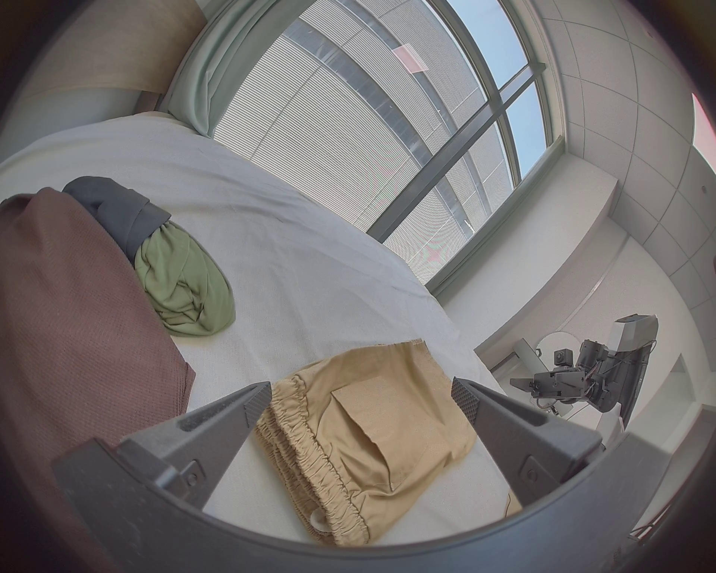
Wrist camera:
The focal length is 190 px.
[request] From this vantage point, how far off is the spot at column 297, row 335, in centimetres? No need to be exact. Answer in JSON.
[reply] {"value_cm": 25}
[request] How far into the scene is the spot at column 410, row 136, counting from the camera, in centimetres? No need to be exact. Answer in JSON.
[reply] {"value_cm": 113}
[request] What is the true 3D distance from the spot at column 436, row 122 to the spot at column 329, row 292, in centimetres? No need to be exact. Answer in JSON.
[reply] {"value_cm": 156}
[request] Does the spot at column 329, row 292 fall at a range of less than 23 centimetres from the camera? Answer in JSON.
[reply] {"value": false}
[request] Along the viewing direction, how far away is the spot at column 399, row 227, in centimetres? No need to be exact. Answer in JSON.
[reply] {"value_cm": 154}
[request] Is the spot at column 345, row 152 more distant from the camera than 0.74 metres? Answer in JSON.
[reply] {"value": true}
